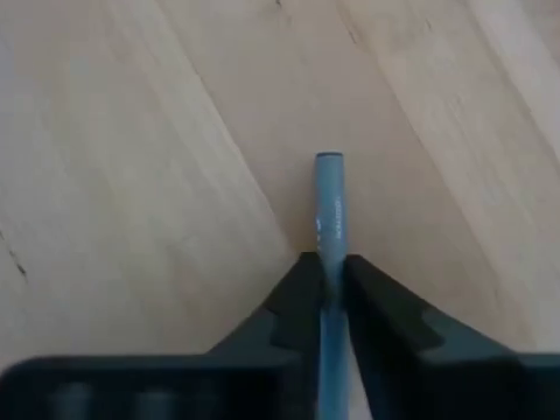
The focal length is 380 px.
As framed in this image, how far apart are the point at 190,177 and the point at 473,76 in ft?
0.26

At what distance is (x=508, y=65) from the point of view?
9.6cm

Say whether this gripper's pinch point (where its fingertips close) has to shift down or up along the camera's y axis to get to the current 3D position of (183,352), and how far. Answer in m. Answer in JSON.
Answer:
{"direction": "down", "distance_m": 0.019}

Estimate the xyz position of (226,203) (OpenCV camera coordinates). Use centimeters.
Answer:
(-1.4, -0.2, 9.8)

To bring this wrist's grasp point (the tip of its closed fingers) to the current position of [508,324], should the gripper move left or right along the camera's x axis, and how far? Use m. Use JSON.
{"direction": "right", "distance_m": 0.046}

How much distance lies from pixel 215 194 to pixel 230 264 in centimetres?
1.9

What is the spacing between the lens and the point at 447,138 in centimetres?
9.7

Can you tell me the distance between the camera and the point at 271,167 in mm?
98

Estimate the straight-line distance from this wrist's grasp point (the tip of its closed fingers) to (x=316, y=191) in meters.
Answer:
0.03

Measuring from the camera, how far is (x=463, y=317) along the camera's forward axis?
98 millimetres

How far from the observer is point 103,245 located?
99 mm

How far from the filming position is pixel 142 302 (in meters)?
0.10

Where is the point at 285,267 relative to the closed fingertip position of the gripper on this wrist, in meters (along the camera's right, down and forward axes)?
(-0.013, -0.004, -0.012)

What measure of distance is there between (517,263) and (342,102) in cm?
6.3

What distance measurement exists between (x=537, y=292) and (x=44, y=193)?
0.432 feet

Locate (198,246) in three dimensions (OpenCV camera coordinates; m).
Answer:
(-0.021, 0.009, 0.099)

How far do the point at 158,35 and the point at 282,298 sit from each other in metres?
0.07

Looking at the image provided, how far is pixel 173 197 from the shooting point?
9.9 cm

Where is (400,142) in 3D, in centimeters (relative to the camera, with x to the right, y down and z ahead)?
(3.1, -1.7, 9.7)

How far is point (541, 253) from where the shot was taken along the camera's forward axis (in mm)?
97

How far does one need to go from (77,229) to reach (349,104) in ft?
0.25

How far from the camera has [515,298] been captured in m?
0.10
